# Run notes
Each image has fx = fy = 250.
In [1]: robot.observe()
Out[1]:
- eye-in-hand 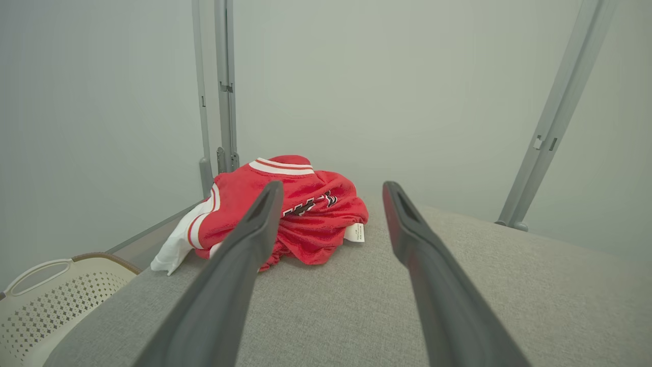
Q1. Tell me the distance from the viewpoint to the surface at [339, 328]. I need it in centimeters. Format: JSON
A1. {"answer_cm": 24.7}

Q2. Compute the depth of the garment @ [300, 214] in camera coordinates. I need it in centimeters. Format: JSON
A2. {"answer_cm": 32.2}

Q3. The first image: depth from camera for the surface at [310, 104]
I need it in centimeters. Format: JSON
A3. {"answer_cm": 82.8}

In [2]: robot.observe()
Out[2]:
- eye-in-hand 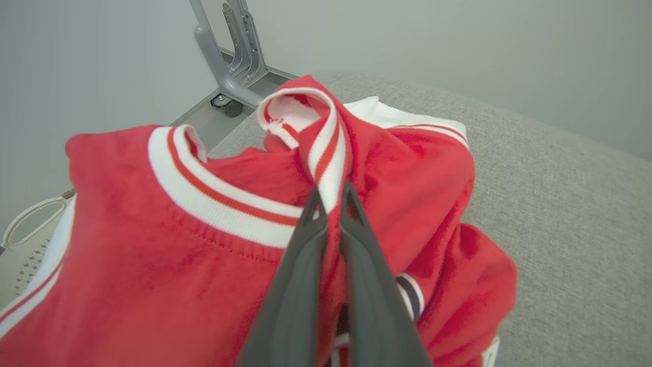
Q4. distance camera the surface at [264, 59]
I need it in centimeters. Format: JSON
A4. {"answer_cm": 76.9}

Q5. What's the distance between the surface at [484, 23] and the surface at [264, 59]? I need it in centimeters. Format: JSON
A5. {"answer_cm": 59.2}

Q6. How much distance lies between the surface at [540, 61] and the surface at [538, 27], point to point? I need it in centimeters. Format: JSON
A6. {"answer_cm": 5.8}

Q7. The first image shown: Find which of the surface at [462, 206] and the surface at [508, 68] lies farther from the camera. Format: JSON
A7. {"answer": "surface at [462, 206]"}

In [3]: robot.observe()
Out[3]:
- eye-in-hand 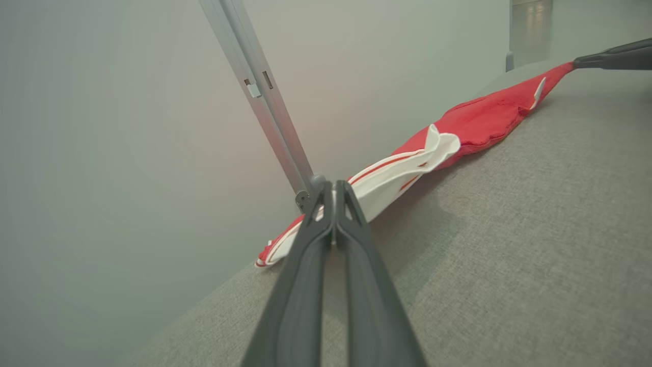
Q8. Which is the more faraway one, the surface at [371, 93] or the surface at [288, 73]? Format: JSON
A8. {"answer": "surface at [371, 93]"}

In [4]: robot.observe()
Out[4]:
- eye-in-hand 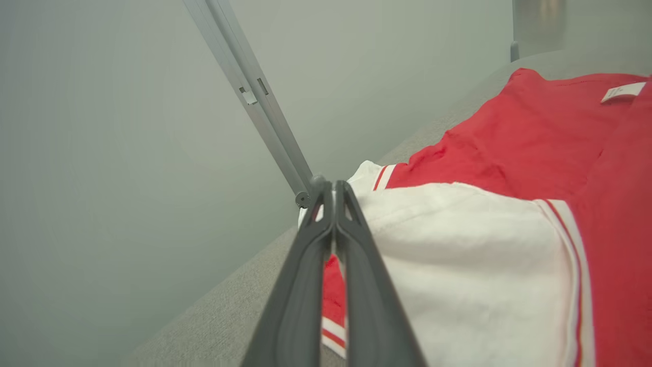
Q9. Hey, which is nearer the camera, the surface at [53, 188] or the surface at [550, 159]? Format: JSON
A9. {"answer": "surface at [550, 159]"}

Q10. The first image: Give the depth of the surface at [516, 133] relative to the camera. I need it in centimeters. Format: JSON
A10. {"answer_cm": 64.7}

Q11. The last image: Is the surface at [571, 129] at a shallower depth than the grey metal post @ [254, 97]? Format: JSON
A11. {"answer": true}

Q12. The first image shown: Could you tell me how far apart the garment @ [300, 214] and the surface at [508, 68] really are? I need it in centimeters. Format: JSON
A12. {"answer_cm": 64.7}

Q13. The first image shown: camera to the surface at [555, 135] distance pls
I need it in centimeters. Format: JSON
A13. {"answer_cm": 62.5}

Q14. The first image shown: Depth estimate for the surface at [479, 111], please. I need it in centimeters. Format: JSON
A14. {"answer_cm": 66.2}

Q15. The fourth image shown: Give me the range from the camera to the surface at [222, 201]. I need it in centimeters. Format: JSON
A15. {"answer_cm": 51.3}

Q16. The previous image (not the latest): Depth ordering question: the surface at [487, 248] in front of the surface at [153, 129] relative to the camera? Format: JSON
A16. {"answer": true}

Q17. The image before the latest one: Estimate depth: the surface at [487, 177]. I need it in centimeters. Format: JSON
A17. {"answer_cm": 23.1}

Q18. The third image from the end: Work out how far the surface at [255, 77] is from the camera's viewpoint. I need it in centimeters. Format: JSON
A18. {"answer_cm": 78.4}

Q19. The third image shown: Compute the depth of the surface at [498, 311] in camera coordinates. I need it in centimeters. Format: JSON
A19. {"answer_cm": 13.7}

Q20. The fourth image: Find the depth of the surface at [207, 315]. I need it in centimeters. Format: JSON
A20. {"answer_cm": 23.1}

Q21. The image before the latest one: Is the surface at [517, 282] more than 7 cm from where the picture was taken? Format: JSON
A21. {"answer": true}

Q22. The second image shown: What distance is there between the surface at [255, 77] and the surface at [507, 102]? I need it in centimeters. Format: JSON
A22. {"answer_cm": 67.5}

